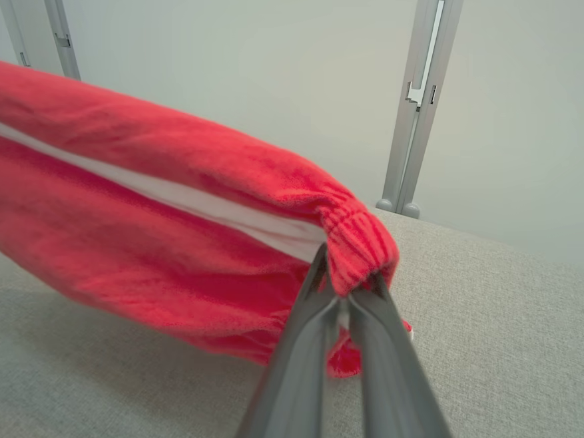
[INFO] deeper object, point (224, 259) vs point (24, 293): Point (24, 293)
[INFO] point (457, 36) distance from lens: 51.3cm
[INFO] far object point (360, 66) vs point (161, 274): Point (360, 66)
